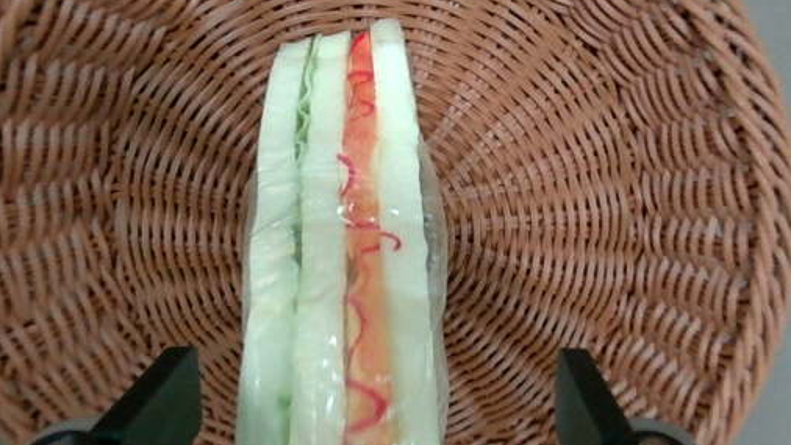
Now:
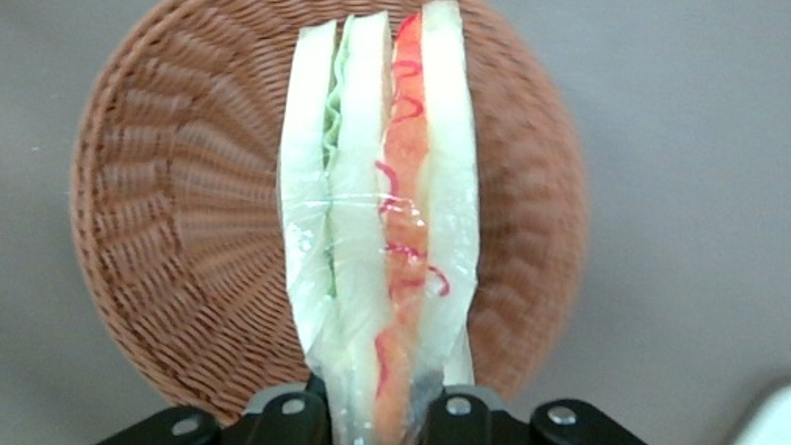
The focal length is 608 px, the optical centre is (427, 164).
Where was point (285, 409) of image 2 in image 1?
on the gripper
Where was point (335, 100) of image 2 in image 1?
moved
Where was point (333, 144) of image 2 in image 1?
moved
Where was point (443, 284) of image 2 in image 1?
moved
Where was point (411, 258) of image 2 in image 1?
moved
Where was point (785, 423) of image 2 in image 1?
out of view
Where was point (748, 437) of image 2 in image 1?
out of view
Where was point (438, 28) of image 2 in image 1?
moved
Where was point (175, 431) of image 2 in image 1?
on the gripper
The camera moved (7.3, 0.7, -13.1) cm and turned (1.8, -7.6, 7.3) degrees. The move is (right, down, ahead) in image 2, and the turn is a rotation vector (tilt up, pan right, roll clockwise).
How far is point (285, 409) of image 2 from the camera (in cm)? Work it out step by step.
Same point in image 1: it moves with the camera, so can't triangulate
Estimated depth ≈ 11.8 cm
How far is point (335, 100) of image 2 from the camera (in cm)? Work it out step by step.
Same point in image 1: it moved, so can't triangulate
Estimated depth ≈ 15.7 cm
